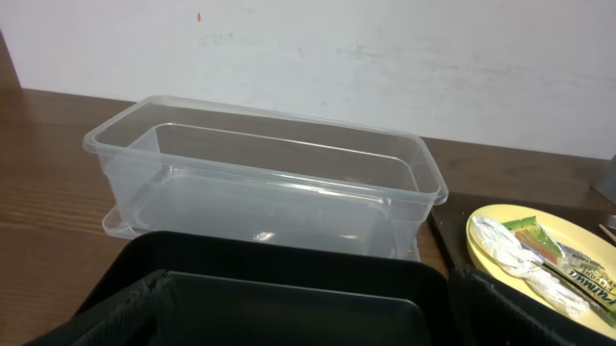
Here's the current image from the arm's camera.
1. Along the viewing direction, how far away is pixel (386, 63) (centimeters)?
about 54.9 cm
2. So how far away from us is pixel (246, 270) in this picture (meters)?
about 0.278 m
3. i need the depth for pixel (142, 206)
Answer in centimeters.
about 29.4 cm
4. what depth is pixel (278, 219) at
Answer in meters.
about 0.283 m
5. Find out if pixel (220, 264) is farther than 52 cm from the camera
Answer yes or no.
no
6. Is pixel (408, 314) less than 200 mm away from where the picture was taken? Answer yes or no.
no
